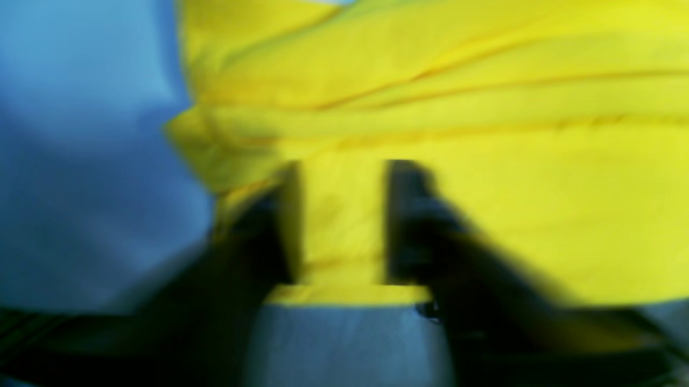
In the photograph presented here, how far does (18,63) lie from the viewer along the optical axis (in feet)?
0.577
